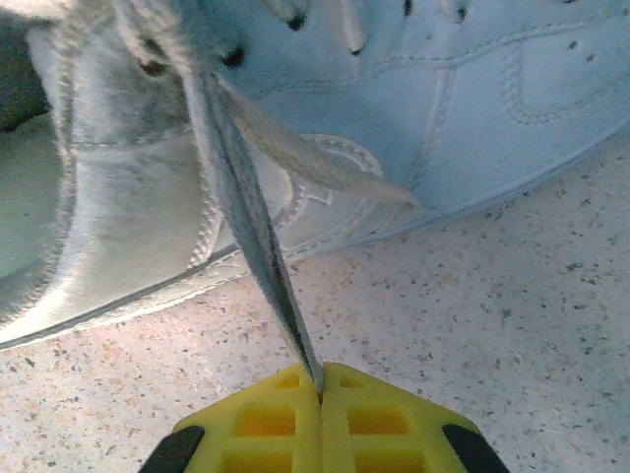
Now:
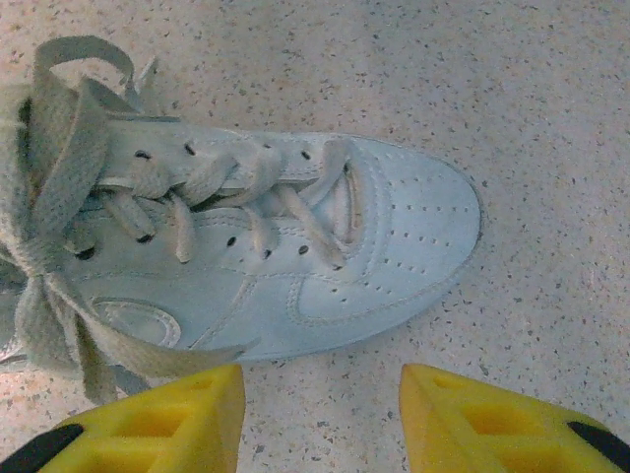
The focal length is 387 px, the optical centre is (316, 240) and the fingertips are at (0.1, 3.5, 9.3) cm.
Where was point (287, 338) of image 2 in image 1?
[516, 153]
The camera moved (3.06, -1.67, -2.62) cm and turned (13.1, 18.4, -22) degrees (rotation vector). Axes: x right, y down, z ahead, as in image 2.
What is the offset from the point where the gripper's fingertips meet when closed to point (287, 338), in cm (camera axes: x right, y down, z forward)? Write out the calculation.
Same point in image 1: (516, 153)
Lens distortion: small
Corrected for the turn = (516, 153) rotated by (-13.1, -18.4, 22) degrees = (378, 296)
Parallax in x = 378 - 287 = 91 px
Pixels from centre = 378 - 316 = 62 px
Depth = (focal length * move right - pixels from centre * move ahead) / parallax = (387 * 3.06 - 62 * (-2.62)) / 91 = (1184.22 - (-162.44)) / 91 = 1346.66 / 91 = 14.8 cm
Right of the camera = (x - centre x) * depth / focal length = (287 - 316) * 14.8 / 387 = -1.1 cm
Down from the camera = (y - centre y) * depth / focal length = (338 - 240) * 14.8 / 387 = 3.7 cm
Offset = (right, down, depth) - fingertips = (-1.1, 3.7, 14.8) - (0.1, 3.5, 9.3) = (-1.2, 0.2, 5.5) cm
Between the fingers? no
